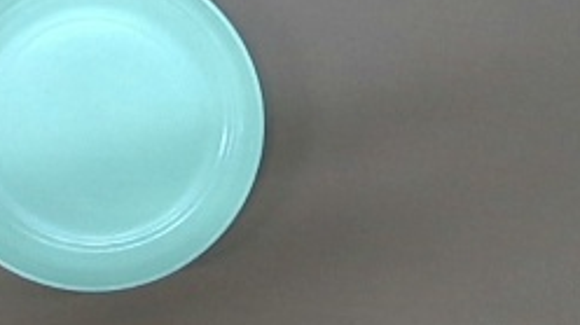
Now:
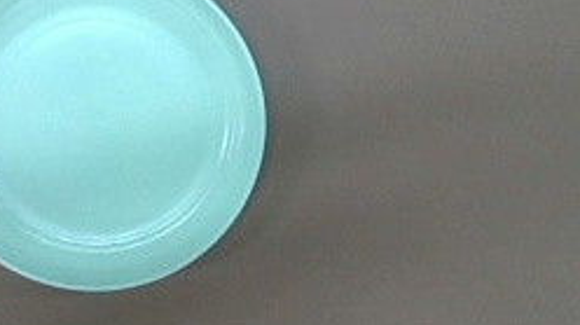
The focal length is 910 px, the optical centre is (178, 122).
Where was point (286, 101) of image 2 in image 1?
[284, 101]
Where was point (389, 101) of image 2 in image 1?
[388, 101]
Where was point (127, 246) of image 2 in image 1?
[126, 246]
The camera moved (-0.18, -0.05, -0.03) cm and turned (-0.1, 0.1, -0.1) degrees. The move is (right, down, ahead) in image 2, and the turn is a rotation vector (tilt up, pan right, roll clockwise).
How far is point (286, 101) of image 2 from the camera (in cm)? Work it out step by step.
Same point in image 1: (284, 101)
Lens distortion: small
Corrected for the turn = (284, 101) rotated by (0.1, -0.1, 0.1) degrees = (282, 100)
Disparity in x = 282 − 286 = -4 px, too small to triangulate
Depth ≈ 54.8 cm
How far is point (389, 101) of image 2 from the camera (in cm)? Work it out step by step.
Same point in image 1: (388, 101)
Lens distortion: small
Corrected for the turn = (388, 101) rotated by (0.1, -0.1, 0.1) degrees = (386, 100)
Disparity in x = 386 − 389 = -3 px, too small to triangulate
Depth ≈ 55.0 cm
